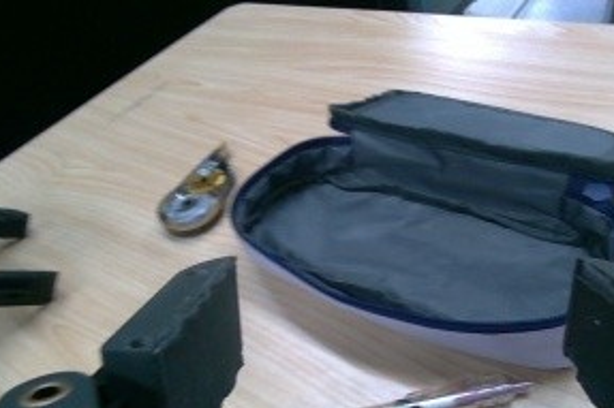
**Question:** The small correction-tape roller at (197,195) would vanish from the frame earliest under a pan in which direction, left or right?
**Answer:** right

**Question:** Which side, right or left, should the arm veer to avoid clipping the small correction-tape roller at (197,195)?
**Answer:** right

